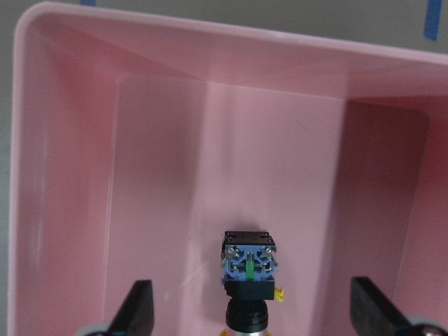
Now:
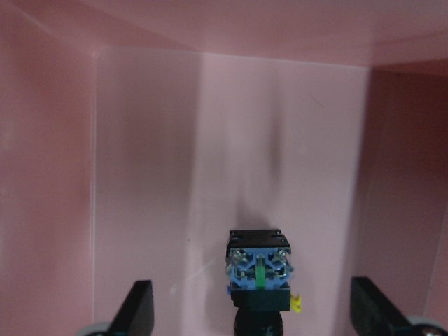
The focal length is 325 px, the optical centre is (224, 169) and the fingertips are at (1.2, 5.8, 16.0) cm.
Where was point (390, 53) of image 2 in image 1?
[361, 89]
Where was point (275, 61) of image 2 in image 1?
[268, 91]
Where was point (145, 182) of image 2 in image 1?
[155, 189]
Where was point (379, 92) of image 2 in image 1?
[354, 119]
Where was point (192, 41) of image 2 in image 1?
[199, 73]
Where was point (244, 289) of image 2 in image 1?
[236, 279]
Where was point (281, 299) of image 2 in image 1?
[266, 290]
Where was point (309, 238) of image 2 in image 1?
[292, 239]
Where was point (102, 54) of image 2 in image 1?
[125, 80]
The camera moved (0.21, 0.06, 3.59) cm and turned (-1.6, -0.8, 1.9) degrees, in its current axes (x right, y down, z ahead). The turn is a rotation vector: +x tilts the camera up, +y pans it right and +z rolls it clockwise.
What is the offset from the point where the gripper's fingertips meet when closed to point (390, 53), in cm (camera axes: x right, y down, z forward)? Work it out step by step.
Match in image 1: (361, 89)
Lens distortion: small
Corrected for the turn = (361, 89) rotated by (1.6, 0.8, -1.9) degrees = (365, 74)
Parallax in x = 365 − 390 = -25 px
Pixels from centre = 365 − 224 = 141 px
Depth = (focal length × move right − pixels from centre × move ahead) / parallax = (325 × 0.21 − 141 × 3.59) / (-25) = (68.25 − 506.19) / (-25) = -437.94 / (-25) = 17.5 cm
Right of the camera = (x − centre x) × depth / focal length = (390 − 224) × 17.5 / 325 = 8.9 cm
Down from the camera = (y − centre y) × depth / focal length = (53 − 169) × 17.5 / 325 = -6.2 cm
Offset = (right, down, depth) − fingertips = (8.9, -6.2, 17.5) − (1.2, 5.8, 16.0) = (7.7, -12.0, 1.5) cm
Between the fingers? no
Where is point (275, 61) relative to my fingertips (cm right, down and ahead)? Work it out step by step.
Match in image 1: (268, 91)
Lens distortion: small
Corrected for the turn = (268, 91) rotated by (1.6, 0.8, -1.9) degrees = (270, 80)
Parallax in y = 80 − 61 = 19 px
Pixels from centre = 80 − 169 = -89 px
Depth = (focal length × move down − pixels from centre × move ahead) / parallax = (325 × 0.06 − (-89) × 3.59) / 19 = (19.5 − (-319.51)) / 19 = 339.01 / 19 = 17.8 cm
Right of the camera = (x − centre x) × depth / focal length = (275 − 224) × 17.8 / 325 = 2.8 cm
Down from the camera = (y − centre y) × depth / focal length = (61 − 169) × 17.8 / 325 = -5.9 cm
Offset = (right, down, depth) − fingertips = (2.8, -5.9, 17.8) − (1.2, 5.8, 16.0) = (1.6, -11.7, 1.8) cm
Between the fingers? no
